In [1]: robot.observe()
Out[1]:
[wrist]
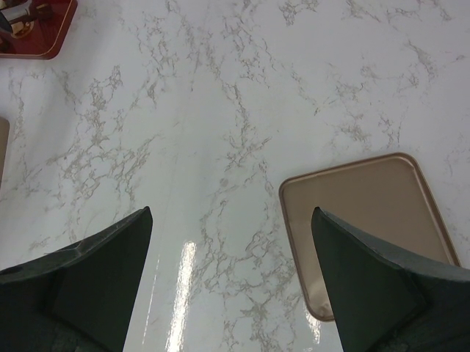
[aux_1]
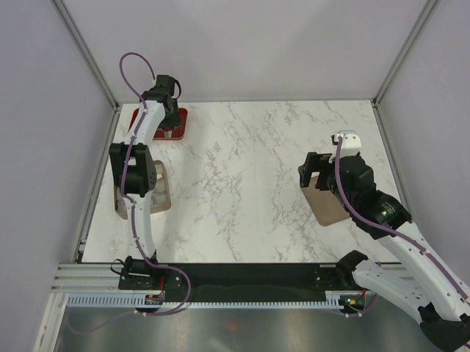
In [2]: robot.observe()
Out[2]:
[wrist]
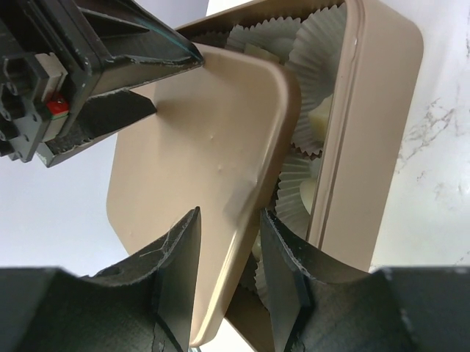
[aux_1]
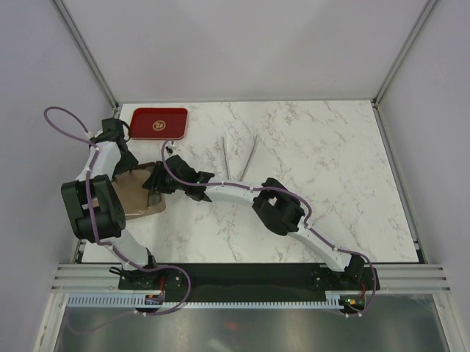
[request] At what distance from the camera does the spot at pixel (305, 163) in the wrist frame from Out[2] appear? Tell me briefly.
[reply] Looks like 16.4 centimeters.
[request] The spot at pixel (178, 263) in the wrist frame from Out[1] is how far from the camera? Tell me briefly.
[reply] About 40.0 centimeters from the camera.
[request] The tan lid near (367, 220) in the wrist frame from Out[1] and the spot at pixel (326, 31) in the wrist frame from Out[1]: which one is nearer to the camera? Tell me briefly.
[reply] The closer one is the tan lid near (367, 220) in the wrist frame from Out[1].
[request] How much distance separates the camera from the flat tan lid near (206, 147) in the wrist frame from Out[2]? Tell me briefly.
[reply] Estimated at 17.2 centimeters.
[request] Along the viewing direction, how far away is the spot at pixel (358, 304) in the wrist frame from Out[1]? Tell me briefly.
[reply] I'd say 9.5 centimeters.
